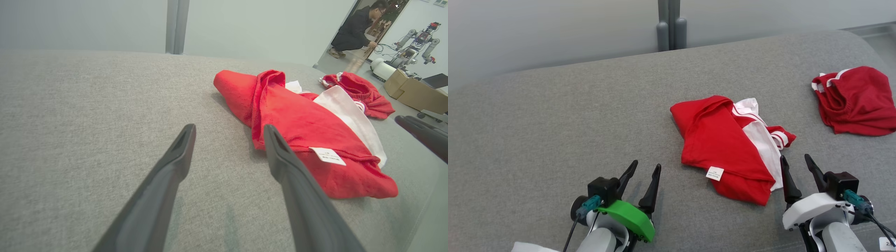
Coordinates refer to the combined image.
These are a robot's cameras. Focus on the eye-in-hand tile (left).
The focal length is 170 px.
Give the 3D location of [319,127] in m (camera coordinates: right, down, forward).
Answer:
(0.117, 0.009, 0.207)

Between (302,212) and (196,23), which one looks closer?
(302,212)

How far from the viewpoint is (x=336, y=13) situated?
92.8 centimetres

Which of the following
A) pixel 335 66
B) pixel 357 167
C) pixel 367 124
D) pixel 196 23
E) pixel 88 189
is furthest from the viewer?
pixel 335 66

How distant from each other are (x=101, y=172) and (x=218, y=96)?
178 millimetres

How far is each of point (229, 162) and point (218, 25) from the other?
2.160 feet

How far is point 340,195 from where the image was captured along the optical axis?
18.6 cm

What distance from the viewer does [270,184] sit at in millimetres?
180

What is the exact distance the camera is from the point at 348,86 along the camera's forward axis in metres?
0.411

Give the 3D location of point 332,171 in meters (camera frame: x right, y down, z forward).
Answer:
(0.116, 0.054, 0.178)

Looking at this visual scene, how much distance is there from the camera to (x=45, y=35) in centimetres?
44.9

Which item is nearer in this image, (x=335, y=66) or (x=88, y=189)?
(x=88, y=189)

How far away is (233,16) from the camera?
684 mm

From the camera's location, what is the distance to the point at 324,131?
204 millimetres

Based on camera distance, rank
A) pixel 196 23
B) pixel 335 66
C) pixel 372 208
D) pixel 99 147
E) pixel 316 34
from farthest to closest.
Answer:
pixel 335 66, pixel 316 34, pixel 196 23, pixel 372 208, pixel 99 147

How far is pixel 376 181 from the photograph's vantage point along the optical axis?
17.8 cm

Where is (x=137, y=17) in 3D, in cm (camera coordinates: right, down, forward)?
(-27.4, -32.8, 53.3)

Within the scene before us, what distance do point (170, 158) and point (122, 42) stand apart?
63.6cm

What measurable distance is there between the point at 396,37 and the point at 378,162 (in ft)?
12.882

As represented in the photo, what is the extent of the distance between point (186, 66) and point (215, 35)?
459mm

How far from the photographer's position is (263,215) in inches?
6.15

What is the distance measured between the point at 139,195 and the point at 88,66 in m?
0.274

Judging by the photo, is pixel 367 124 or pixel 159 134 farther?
pixel 367 124
